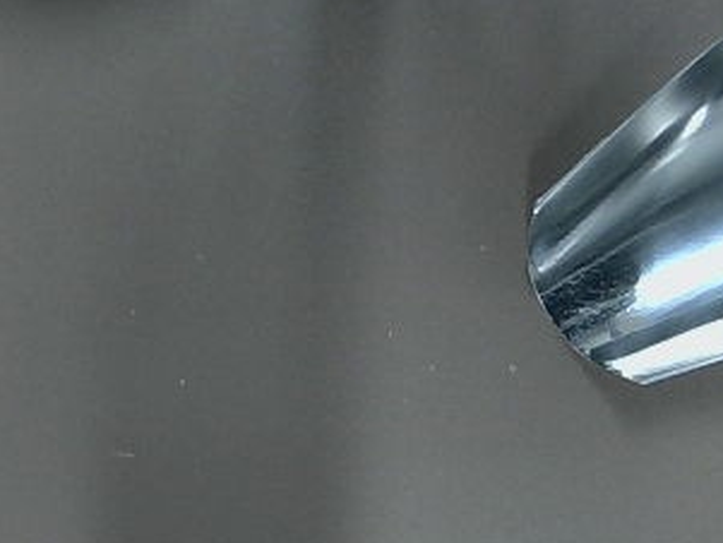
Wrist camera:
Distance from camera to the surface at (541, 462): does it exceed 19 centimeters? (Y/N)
Y
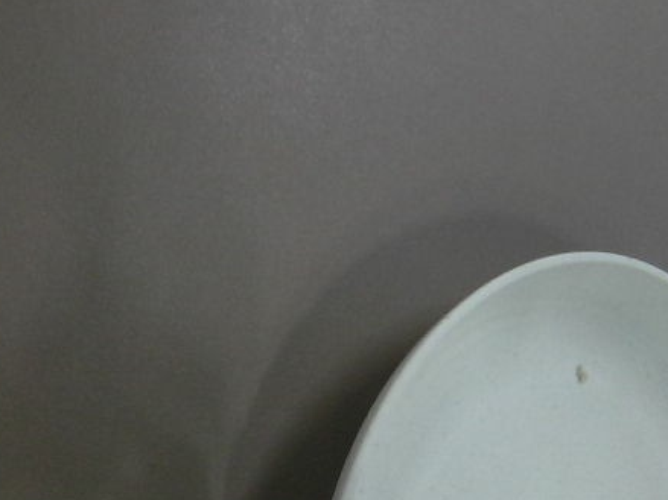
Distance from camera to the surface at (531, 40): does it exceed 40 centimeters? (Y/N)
N
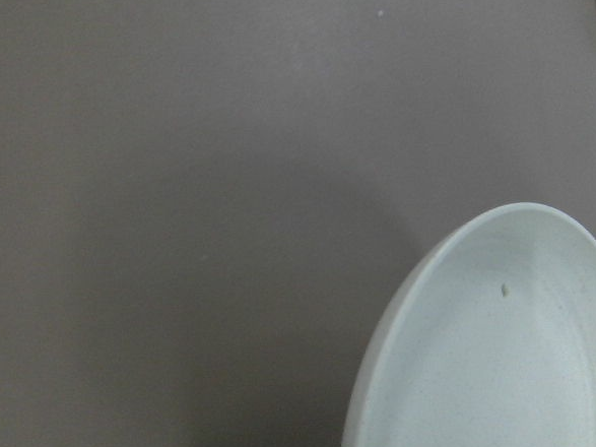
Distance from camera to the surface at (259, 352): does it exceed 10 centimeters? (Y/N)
Y
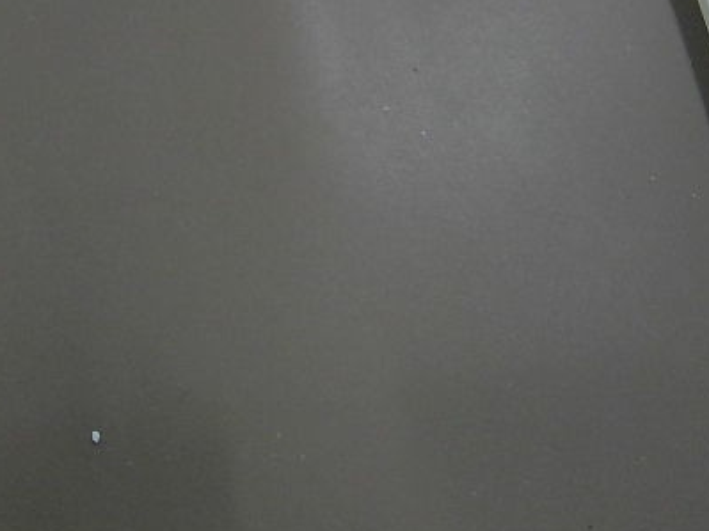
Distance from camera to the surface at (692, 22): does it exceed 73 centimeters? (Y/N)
N
